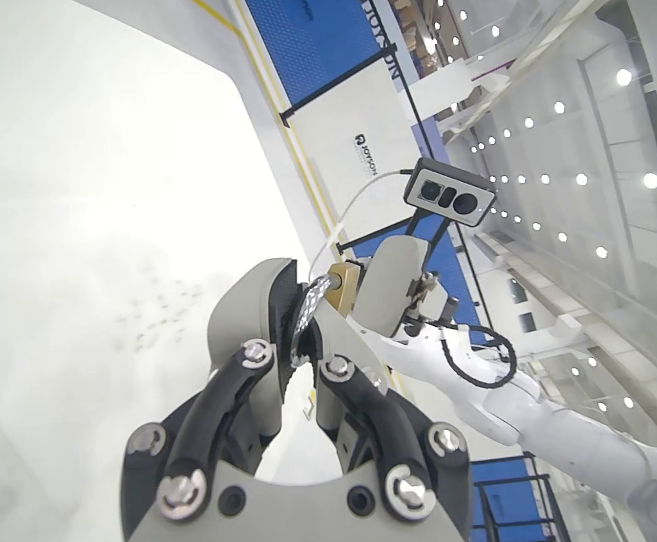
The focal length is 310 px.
the point at [523, 293] depth value	8.33m.
camera range to the point at [147, 302]	0.27m.
sensor-to-point at [605, 99] distance	6.81m.
the point at [636, 378] range from camera	6.30m.
3D distance between the point at [147, 302] and the point at [626, 302]	10.61m.
